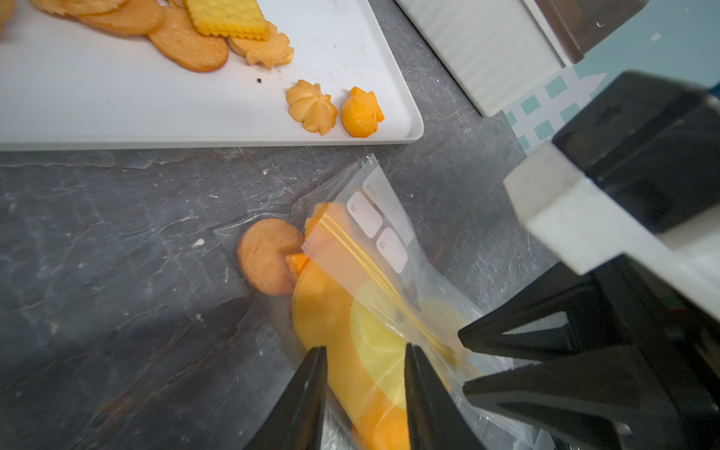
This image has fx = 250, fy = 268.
Relative to my fingertips, how far to the side is the flower-shaped cookie at pixel x=313, y=110? (in m)
Answer: left by 0.038
The white tray at pixel x=93, y=91, left of the hand or right of it?
Answer: left
fingertips to the ziploc bag at pixel x=361, y=296 under 0.08 m?
Answer: yes
